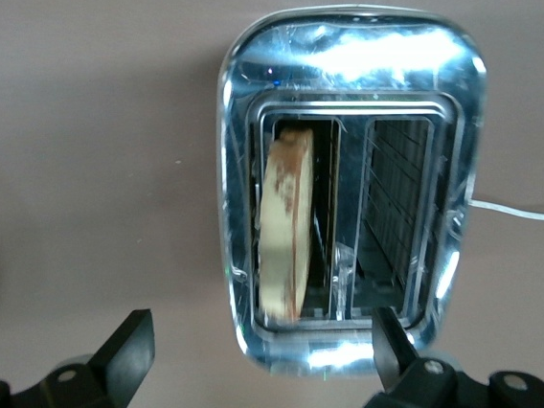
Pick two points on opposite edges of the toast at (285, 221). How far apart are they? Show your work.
Physical size ≈ 10.6 cm
Edges: (280, 321), (290, 129)
Size in pixels = √((290 - 280)² + (321 - 129)²) = 192 px
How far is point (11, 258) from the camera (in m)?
0.431
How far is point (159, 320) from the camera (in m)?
0.469
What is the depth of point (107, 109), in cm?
37.5
